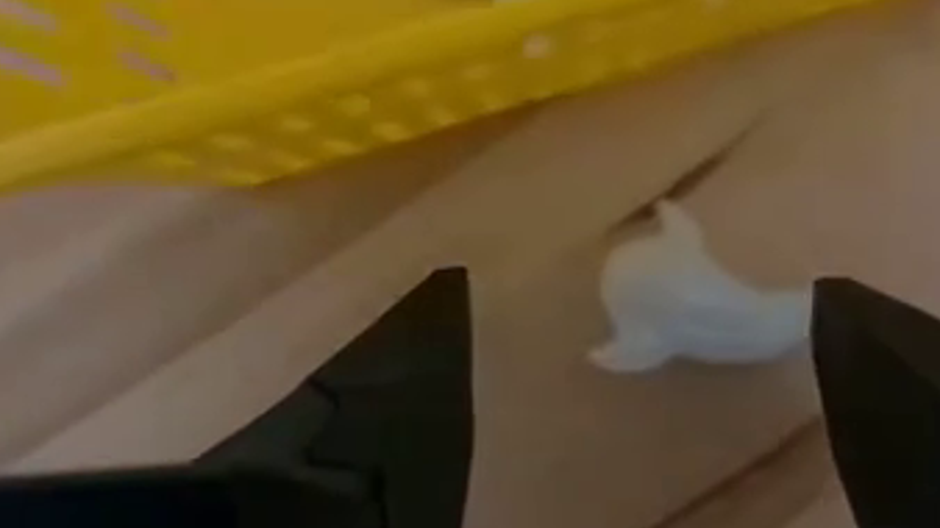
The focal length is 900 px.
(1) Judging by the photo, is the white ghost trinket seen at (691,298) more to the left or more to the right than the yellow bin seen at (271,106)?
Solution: Right
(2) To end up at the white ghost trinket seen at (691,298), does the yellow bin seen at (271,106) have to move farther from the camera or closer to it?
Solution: Farther
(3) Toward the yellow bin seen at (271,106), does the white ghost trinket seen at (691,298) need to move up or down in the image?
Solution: Up
